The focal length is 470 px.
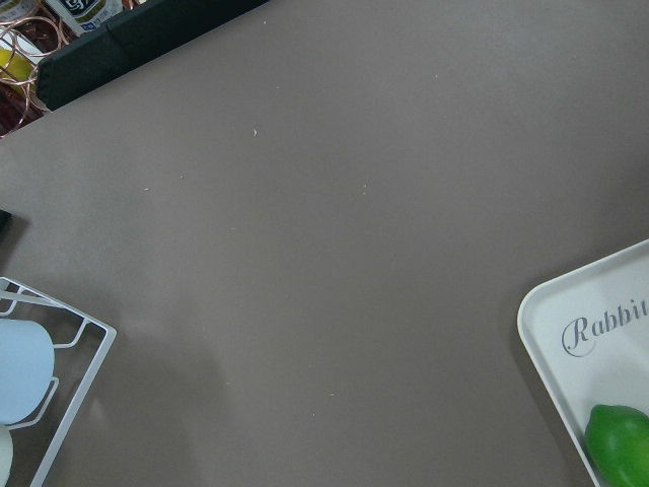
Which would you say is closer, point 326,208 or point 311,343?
point 311,343

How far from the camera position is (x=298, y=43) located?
0.476 meters

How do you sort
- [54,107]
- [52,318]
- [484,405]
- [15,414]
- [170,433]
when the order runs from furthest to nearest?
1. [54,107]
2. [52,318]
3. [170,433]
4. [484,405]
5. [15,414]

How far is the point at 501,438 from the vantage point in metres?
0.364

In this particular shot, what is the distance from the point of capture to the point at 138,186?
18.22 inches

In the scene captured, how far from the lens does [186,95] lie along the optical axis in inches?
18.90

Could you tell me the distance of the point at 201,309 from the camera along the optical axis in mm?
424

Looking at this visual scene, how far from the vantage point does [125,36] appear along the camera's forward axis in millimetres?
466

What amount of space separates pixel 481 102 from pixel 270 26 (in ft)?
0.744

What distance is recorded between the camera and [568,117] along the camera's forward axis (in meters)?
0.418

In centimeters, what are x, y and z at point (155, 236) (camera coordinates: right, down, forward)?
(-16.0, -0.9, 44.7)

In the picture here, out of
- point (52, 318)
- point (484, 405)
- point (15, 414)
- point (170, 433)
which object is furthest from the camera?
point (52, 318)

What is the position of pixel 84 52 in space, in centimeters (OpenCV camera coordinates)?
(-23.7, -19.1, 46.3)

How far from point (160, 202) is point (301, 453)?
0.262 meters

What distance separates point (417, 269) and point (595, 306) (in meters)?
0.142

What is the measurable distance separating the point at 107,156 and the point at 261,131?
0.523 feet

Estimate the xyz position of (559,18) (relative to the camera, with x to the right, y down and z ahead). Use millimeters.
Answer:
(220, -214, 441)

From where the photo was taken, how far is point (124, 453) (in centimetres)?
40.3

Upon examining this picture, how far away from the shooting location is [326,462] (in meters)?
0.378

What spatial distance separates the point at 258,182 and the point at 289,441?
0.758 feet

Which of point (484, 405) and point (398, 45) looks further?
point (398, 45)

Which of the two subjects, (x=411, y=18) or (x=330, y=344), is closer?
(x=330, y=344)

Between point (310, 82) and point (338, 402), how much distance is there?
29.9cm
